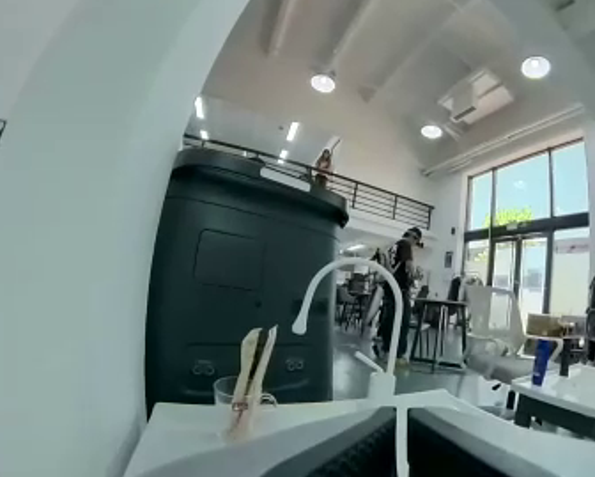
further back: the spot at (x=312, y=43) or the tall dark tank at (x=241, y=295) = The spot at (x=312, y=43).
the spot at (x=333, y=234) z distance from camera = 2.7ft.
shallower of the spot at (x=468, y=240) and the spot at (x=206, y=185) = The spot at (x=206, y=185).
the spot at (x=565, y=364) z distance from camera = 2.1ft.
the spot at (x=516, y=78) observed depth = 12.2ft.
